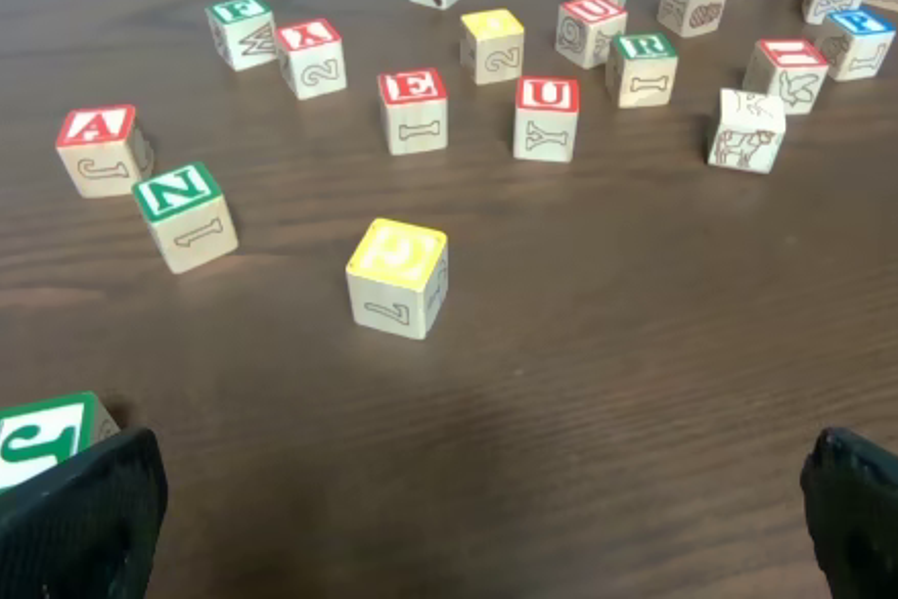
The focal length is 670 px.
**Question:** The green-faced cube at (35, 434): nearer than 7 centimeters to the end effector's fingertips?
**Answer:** no

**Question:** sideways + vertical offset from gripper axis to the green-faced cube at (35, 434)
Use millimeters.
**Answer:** left by 127 millimeters; down by 64 millimeters

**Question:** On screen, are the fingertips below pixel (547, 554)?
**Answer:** no

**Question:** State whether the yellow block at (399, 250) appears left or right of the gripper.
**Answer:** left

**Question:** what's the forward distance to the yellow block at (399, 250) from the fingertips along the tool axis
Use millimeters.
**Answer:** 148 millimeters

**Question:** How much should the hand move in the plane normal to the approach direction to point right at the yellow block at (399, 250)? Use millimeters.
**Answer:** left by 29 millimeters; down by 43 millimeters

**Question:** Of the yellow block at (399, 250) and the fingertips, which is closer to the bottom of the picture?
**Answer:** the fingertips

